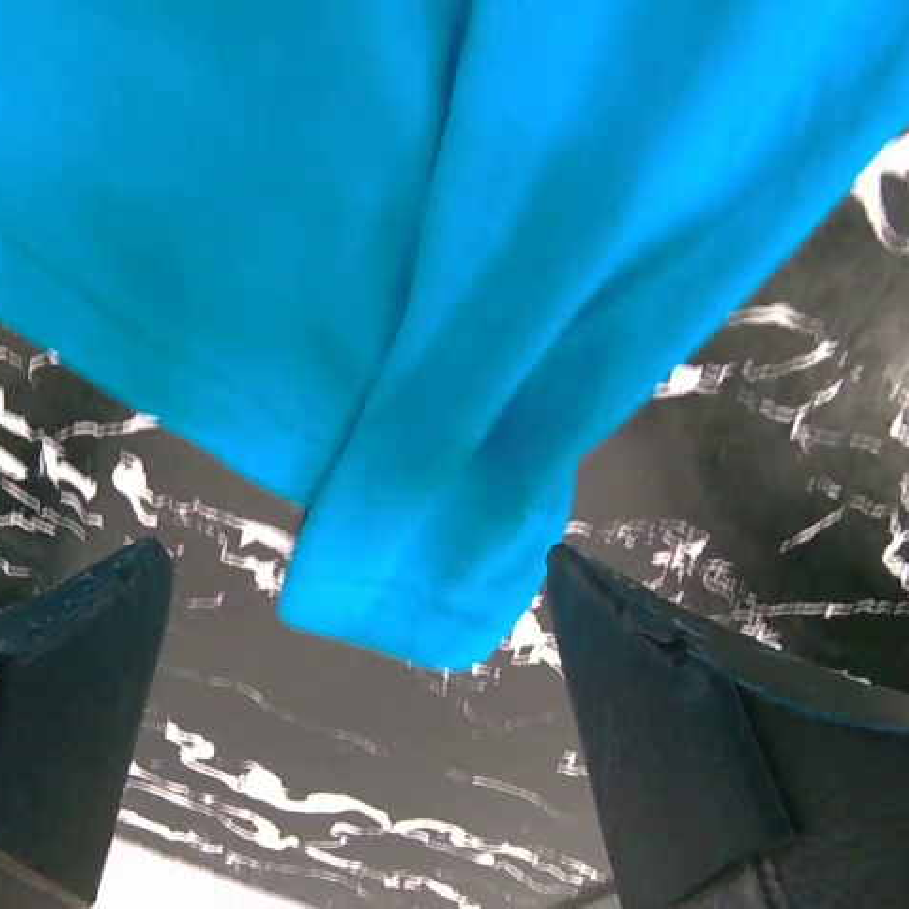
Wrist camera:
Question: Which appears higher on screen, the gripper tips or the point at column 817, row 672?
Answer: In the image, the gripper tips appear higher than the point at column 817, row 672.

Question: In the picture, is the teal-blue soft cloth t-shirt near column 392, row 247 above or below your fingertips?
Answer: The teal-blue soft cloth t-shirt near column 392, row 247 appears above the fingertips in the picture.

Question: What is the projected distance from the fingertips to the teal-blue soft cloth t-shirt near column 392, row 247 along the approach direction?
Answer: The teal-blue soft cloth t-shirt near column 392, row 247 is 3.9 cm ahead.

